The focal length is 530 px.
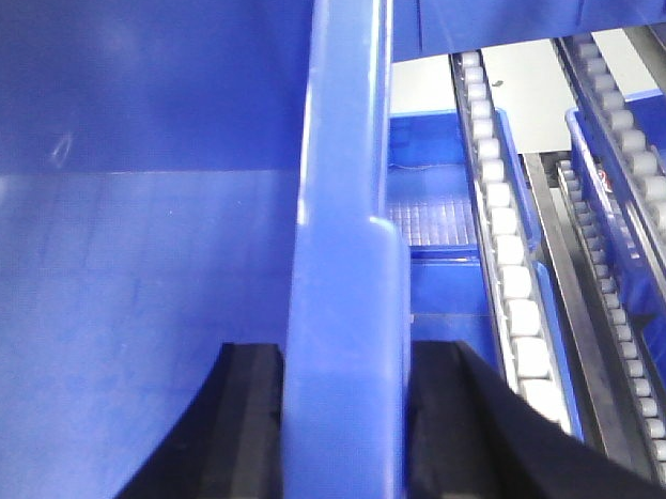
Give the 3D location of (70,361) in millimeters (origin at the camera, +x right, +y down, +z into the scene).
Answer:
(-138, 59, 284)

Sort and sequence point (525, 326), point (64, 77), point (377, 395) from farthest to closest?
1. point (525, 326)
2. point (64, 77)
3. point (377, 395)

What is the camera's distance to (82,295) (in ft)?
0.974

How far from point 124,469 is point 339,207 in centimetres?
21.3

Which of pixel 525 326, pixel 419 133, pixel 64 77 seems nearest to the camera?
pixel 64 77

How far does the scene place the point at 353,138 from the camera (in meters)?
0.116

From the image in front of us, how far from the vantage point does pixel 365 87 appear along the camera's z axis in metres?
0.122

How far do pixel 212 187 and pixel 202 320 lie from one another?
3.15 inches

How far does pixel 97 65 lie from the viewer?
23.9 cm

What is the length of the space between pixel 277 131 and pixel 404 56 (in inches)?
14.37

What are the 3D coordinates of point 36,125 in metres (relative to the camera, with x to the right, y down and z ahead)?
(-0.156, -0.066, 0.281)

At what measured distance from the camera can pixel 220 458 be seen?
0.257 ft

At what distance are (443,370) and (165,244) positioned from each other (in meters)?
0.234

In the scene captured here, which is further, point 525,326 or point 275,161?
point 525,326

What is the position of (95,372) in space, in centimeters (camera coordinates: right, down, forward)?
(-12.3, 6.4, 28.0)

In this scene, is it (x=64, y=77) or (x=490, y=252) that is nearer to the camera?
(x=64, y=77)

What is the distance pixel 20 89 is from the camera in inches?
9.86

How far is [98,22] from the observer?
0.713 feet

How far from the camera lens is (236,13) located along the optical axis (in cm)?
21.0

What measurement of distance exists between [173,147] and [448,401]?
246 millimetres

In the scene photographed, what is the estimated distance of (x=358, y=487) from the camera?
0.089 metres

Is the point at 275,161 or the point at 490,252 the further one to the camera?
the point at 490,252

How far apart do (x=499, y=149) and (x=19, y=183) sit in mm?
454
